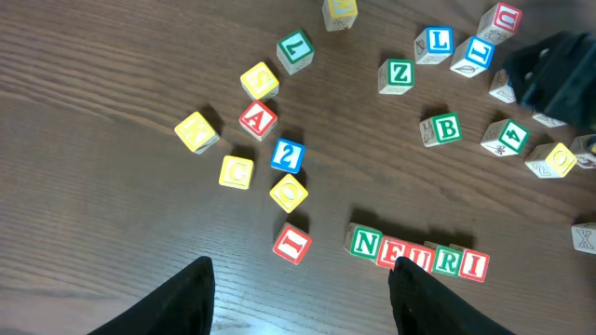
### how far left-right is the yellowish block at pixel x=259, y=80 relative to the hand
4.2 cm left, roughly.

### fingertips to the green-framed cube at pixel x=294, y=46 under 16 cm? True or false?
False

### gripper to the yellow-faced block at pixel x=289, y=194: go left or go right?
left

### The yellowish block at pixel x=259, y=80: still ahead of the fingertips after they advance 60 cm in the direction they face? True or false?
False

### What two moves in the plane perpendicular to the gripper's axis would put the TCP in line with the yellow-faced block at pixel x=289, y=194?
Shift 1.1 cm left and 8.7 cm down.

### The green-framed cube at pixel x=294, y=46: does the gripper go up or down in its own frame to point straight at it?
Shift up.

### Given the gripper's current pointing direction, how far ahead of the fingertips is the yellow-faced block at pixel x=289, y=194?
Around 19.4 cm forward.

